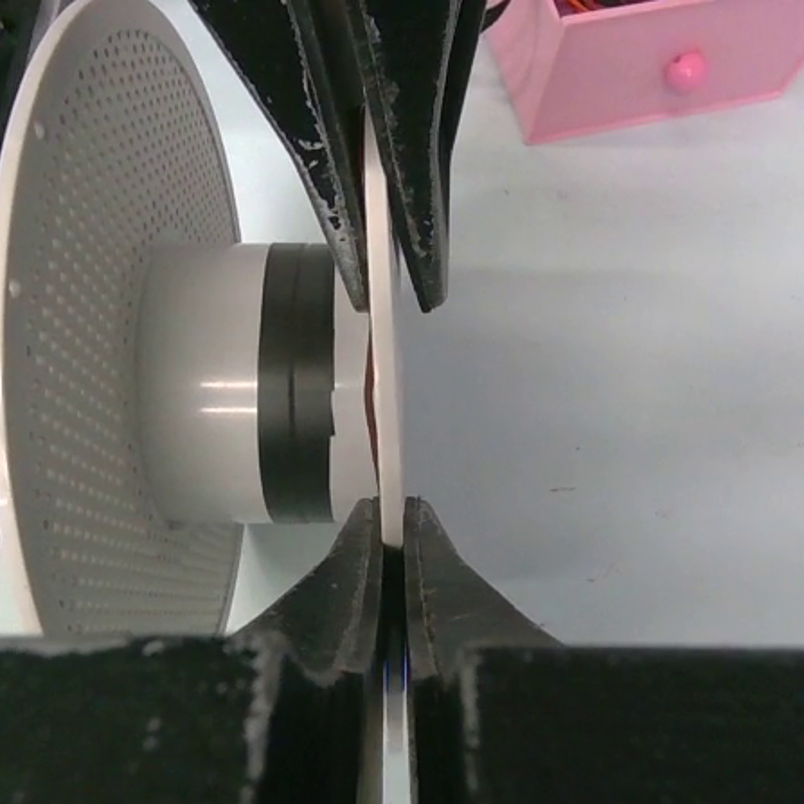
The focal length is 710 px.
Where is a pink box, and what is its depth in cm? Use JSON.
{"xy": [662, 63], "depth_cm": 33.2}
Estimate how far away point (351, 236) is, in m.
0.126
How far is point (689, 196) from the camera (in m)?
0.358
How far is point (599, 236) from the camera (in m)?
0.347
